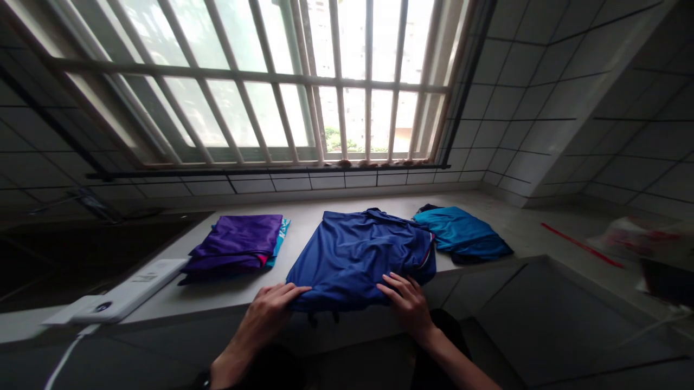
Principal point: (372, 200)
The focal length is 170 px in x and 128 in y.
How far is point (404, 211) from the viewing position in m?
0.710

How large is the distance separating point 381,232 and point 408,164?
45.2 centimetres

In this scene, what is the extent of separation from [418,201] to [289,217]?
569 millimetres

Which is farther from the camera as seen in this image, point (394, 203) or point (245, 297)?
point (394, 203)

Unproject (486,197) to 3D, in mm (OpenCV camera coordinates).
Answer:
(575, -19, 860)

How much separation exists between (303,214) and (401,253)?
0.437 meters

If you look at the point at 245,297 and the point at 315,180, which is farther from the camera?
the point at 315,180

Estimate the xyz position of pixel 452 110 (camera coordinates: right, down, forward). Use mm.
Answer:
(316, -471, 673)

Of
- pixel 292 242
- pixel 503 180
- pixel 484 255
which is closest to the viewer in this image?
pixel 484 255

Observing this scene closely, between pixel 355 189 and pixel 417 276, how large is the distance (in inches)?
21.73

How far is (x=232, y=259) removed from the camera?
37.0 centimetres

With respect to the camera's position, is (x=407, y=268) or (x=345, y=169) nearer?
(x=407, y=268)

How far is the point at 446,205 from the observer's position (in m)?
0.788

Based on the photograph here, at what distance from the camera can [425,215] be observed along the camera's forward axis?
0.598m

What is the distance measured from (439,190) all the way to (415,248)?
0.565 m

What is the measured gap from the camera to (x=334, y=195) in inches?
32.05

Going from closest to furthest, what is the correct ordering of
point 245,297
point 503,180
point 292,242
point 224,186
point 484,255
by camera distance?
1. point 245,297
2. point 484,255
3. point 292,242
4. point 224,186
5. point 503,180

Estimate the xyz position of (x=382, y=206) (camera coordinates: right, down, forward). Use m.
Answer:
(0.042, 0.035, 0.765)

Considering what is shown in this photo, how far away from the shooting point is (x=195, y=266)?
370 mm

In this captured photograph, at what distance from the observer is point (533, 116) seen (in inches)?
25.79

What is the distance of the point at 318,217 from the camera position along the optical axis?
0.643m

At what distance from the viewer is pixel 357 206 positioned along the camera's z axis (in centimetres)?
75.8

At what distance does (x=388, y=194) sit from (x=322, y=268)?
57.8 cm
